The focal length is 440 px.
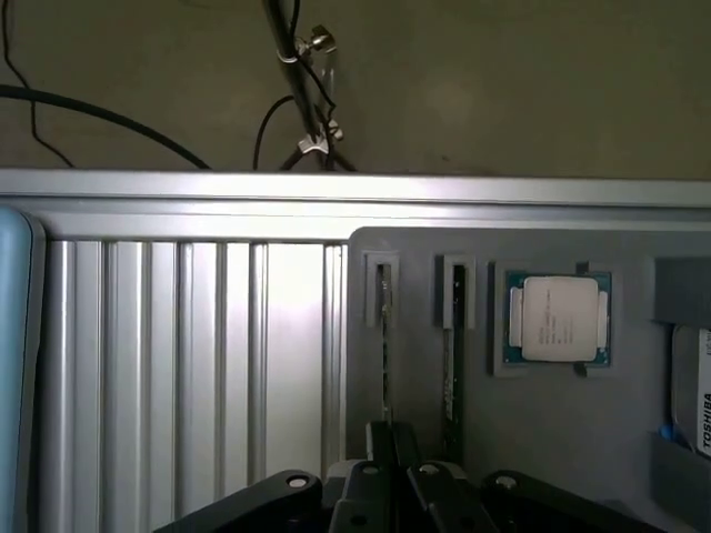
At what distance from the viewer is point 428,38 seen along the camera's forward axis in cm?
109.3

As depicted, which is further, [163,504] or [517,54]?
[517,54]

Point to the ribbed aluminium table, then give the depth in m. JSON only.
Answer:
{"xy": [200, 354], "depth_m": 0.234}

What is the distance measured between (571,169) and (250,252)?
1.077 meters

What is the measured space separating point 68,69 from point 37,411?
1158mm

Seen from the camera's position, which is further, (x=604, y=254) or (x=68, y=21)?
(x=68, y=21)

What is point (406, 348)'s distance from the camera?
22.7cm

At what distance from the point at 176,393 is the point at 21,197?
13.4 centimetres

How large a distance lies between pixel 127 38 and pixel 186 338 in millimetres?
1150

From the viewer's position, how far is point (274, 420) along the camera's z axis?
0.235m

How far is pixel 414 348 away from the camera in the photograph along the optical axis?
0.744 feet

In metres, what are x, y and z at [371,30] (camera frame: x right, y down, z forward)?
(0.042, -0.604, 1.088)

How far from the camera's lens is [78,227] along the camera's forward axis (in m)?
0.230

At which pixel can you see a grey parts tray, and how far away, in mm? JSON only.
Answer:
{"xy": [623, 445], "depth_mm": 229}

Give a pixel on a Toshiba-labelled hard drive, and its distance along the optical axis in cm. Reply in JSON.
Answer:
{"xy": [693, 389], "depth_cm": 20.8}

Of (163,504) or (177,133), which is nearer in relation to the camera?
(163,504)

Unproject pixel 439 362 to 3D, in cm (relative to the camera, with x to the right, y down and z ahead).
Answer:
(4.4, 4.7, 22.7)

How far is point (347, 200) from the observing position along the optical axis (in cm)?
23.6

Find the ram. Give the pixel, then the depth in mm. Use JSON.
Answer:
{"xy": [384, 334], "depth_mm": 216}

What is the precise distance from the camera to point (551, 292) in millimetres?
215

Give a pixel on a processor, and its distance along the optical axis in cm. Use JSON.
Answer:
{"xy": [560, 321], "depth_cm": 21.5}

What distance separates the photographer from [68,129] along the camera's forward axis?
42.18 inches
